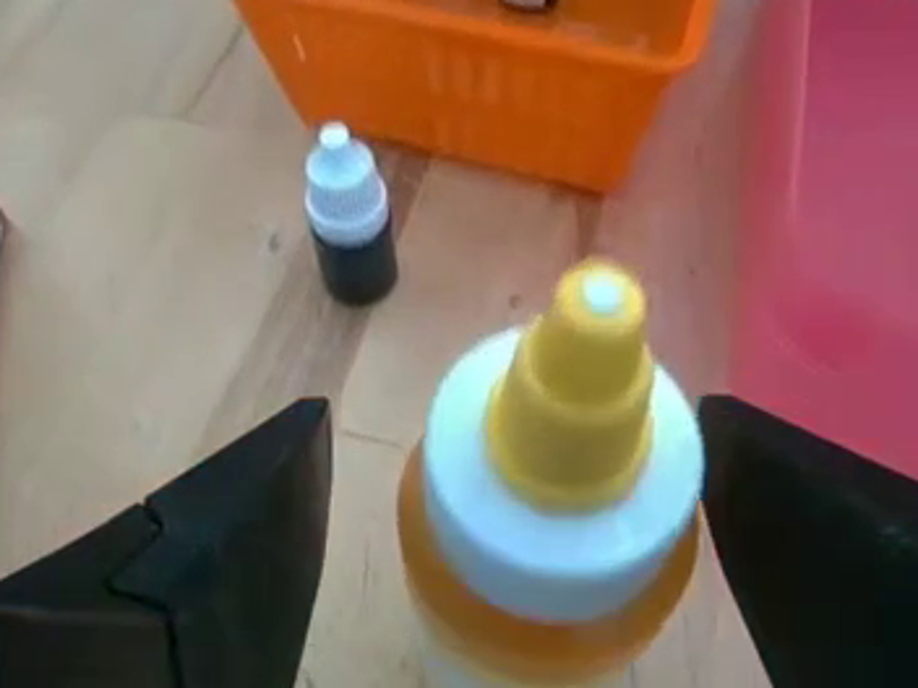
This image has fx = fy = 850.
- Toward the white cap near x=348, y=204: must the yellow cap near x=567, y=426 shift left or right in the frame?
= left
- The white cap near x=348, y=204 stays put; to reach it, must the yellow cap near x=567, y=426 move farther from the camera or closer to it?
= farther
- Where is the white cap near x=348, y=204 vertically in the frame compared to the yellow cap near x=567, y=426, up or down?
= up
